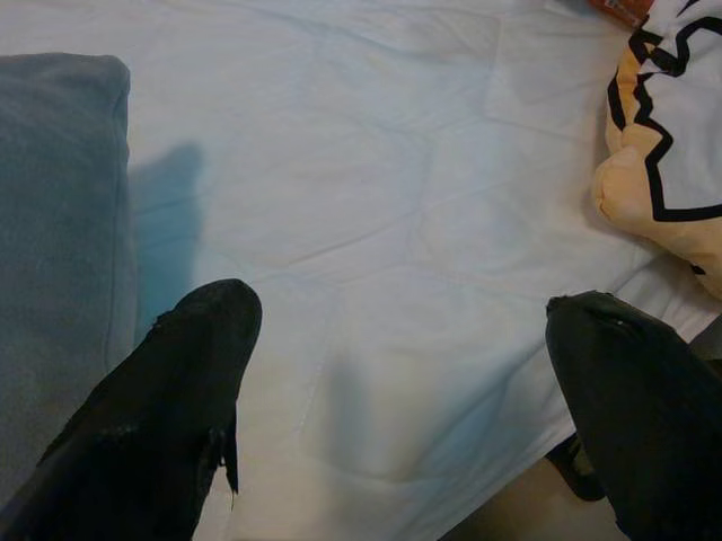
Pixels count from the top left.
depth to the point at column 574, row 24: 31.5 centimeters
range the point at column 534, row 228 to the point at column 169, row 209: 21.5 centimeters
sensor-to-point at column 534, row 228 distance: 26.2 centimeters
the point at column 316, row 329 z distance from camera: 24.6 centimeters
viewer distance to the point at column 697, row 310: 28.8 centimeters
